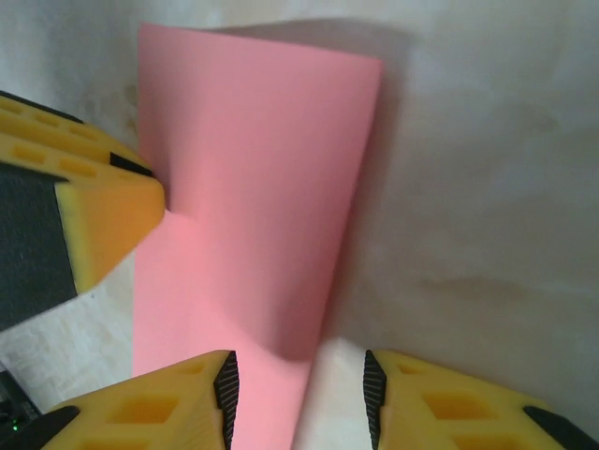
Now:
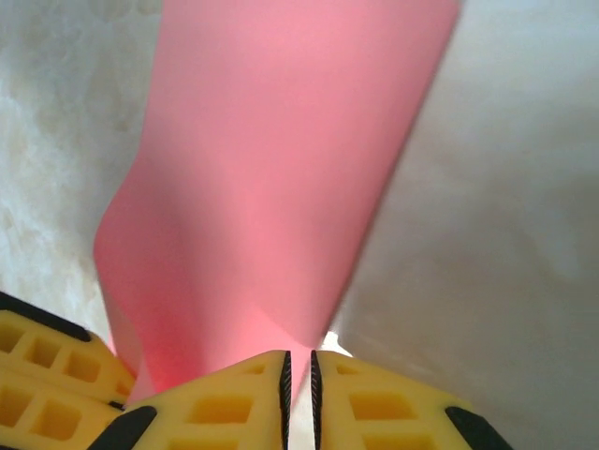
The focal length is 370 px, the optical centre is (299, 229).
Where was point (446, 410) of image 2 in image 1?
on the gripper
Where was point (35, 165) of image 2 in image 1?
[26, 35]
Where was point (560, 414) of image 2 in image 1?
out of view
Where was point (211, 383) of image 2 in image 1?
on the gripper
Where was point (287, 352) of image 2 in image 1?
on the gripper
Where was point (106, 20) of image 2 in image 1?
out of view
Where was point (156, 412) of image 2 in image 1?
on the gripper
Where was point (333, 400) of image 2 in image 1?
on the gripper
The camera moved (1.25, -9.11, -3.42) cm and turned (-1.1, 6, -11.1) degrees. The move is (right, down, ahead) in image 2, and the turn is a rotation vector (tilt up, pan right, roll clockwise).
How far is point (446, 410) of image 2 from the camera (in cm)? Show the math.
Match in image 1: it moves with the camera, so can't triangulate
Depth by eye ≈ 6.2 cm
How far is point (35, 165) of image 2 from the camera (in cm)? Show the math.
Match in image 1: (26, 35)
Lens distortion: small
Without the rotation = (26, 35) rotated by (1.1, -6, 11.1) degrees = (6, -49)
Parallax in y = -49 - 165 = -214 px
Pixels from centre = -49 - 229 = -278 px
Depth = (focal length * move down - pixels from centre * move ahead) / parallax = (370 * (-9.11) - (-278) * (-3.42)) / (-214) = (-3370.7 - 950.76) / (-214) = -4321.46 / (-214) = 20.2 cm
